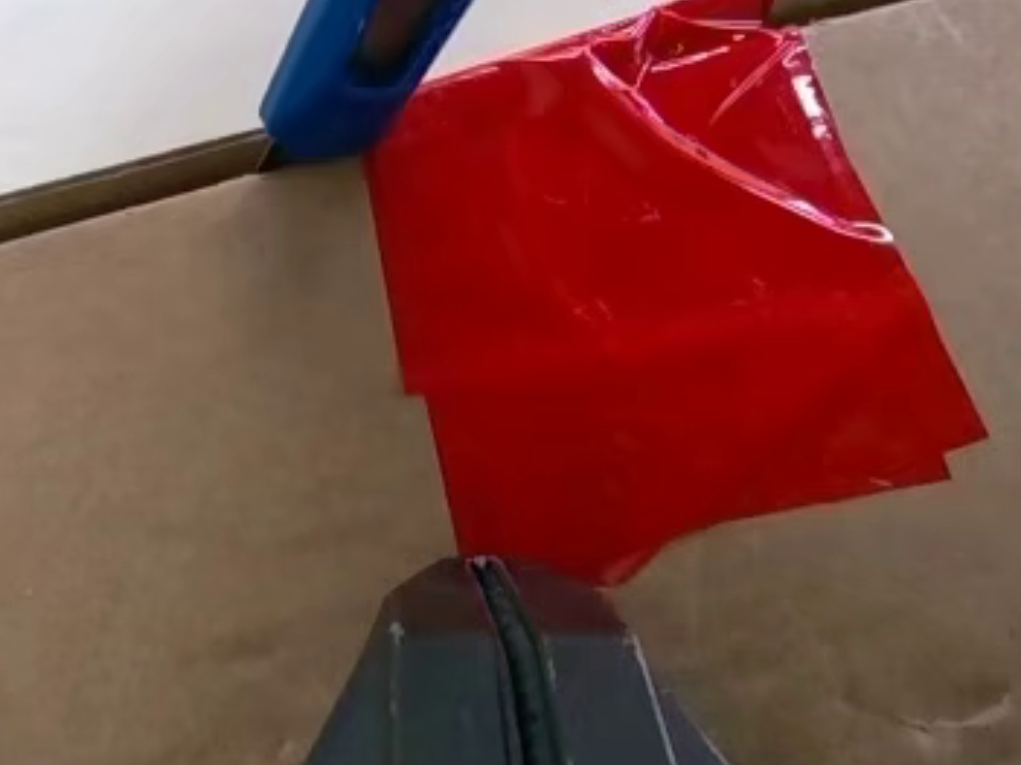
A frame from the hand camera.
<question>Width of the red tape please. Give it in cm.</question>
<answer>4.9 cm</answer>
